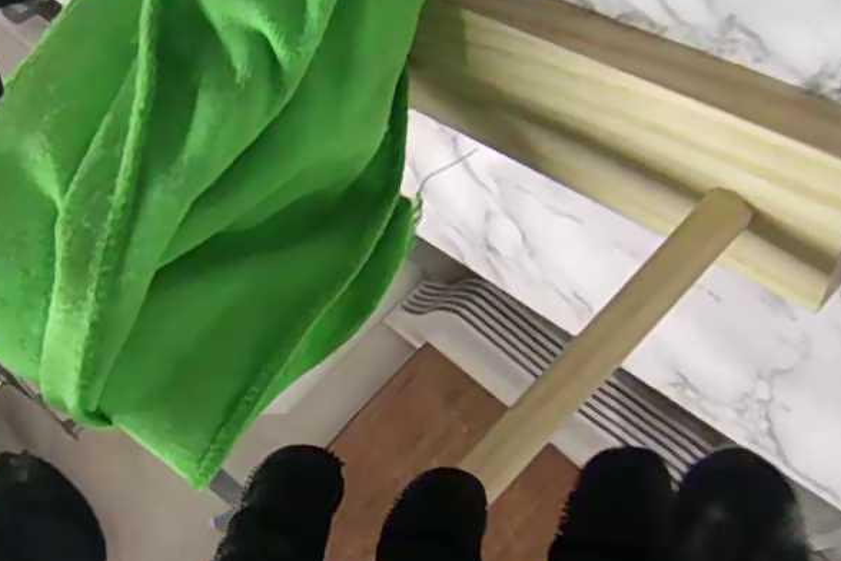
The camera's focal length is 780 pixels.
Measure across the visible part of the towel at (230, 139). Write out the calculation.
True size ≈ 14.8 cm
Edges: (48, 31), (408, 245)
Size in the image = √((408 − 48)² + (245 − 31)²) = 419 px
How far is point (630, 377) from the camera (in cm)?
48.8
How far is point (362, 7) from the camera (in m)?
0.238
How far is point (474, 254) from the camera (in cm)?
50.3
